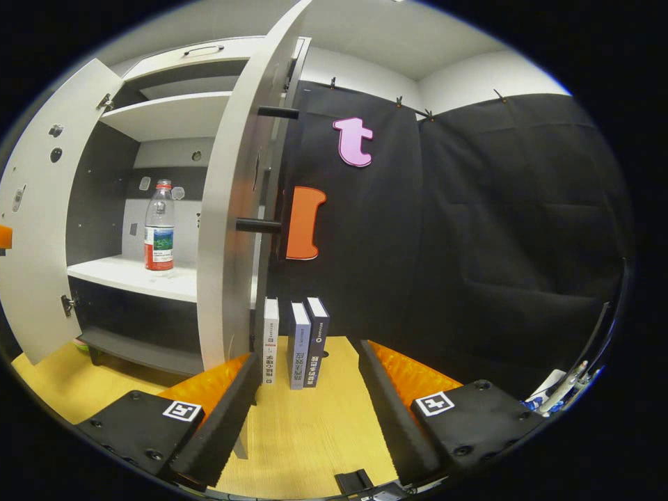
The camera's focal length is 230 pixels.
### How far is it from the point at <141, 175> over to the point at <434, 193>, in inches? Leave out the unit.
46.5

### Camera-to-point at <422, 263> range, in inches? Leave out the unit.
37.7

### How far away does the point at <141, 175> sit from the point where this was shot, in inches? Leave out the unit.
19.5

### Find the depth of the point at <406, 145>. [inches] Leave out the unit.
37.2

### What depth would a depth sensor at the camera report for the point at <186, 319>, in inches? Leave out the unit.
22.7

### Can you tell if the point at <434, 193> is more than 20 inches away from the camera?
yes

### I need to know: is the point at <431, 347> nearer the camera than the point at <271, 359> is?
no

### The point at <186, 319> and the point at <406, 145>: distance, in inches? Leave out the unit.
48.6

